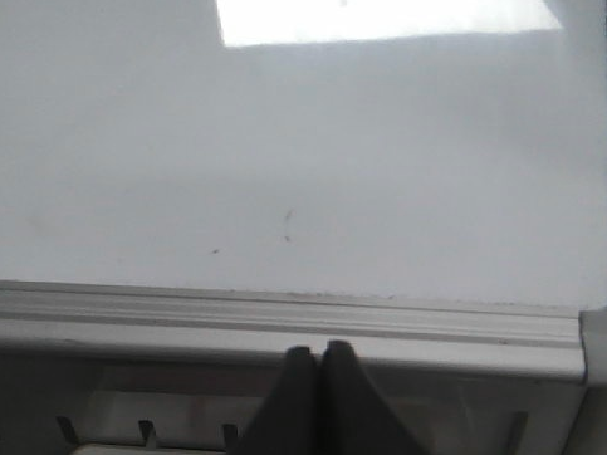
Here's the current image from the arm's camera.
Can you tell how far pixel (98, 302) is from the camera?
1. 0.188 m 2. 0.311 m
1. 0.188 m

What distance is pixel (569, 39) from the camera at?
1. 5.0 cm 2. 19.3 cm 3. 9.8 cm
2. 19.3 cm

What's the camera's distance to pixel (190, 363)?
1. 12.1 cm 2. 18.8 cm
2. 18.8 cm

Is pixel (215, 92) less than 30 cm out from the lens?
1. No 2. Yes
2. Yes

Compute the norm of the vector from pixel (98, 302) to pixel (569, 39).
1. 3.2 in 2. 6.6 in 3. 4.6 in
2. 6.6 in

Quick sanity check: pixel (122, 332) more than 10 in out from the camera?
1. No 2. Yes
1. No

